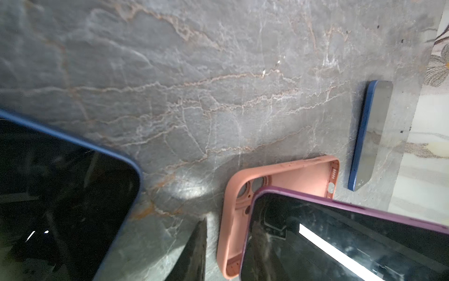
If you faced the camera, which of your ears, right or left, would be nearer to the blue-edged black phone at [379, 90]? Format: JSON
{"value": "left"}

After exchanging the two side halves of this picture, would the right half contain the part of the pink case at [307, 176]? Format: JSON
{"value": "no"}

